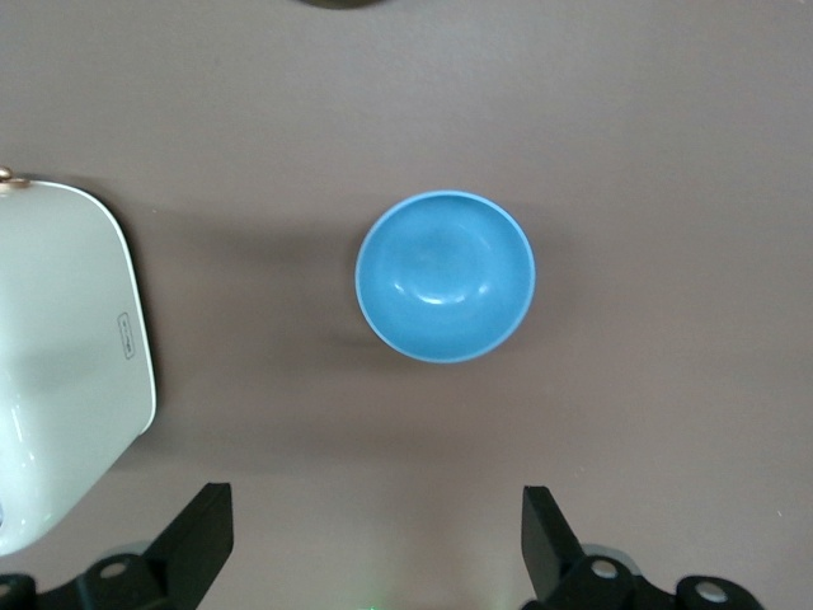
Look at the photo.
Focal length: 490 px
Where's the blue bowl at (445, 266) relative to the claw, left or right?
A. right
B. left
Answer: A
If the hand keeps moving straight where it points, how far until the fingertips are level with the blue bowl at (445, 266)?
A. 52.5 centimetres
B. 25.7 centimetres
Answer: B
